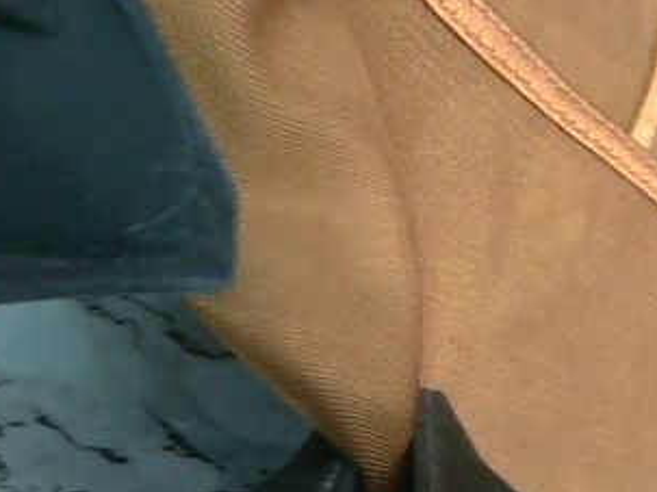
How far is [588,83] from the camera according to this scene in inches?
6.38

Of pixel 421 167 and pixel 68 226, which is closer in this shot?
pixel 68 226

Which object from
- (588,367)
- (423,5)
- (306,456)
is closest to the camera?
(306,456)

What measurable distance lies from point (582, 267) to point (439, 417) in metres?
0.064

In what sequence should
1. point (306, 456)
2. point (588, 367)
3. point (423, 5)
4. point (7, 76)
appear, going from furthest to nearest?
point (588, 367) > point (423, 5) > point (306, 456) > point (7, 76)

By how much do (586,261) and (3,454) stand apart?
0.376 ft

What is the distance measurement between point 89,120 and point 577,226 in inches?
4.54

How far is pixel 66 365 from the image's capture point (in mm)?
124

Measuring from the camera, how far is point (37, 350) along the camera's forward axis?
122mm

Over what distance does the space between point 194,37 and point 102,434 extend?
5.9cm

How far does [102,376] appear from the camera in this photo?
0.127 metres

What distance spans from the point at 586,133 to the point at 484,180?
0.087 ft

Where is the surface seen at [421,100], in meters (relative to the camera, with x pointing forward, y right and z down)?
(0.142, 0.016, -0.024)

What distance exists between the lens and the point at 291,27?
0.125 metres

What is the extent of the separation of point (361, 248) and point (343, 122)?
0.062ft

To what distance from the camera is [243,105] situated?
0.394ft

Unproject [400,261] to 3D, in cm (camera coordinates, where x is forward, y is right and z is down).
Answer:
(13.5, 1.2, 0.2)

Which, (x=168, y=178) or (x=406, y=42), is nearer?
(x=168, y=178)

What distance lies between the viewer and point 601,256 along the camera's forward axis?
0.577ft

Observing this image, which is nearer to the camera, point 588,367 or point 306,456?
point 306,456

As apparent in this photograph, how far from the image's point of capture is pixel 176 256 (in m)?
0.090

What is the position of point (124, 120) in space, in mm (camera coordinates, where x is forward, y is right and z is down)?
(84, -19, -12)

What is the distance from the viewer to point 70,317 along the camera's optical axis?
0.403 feet
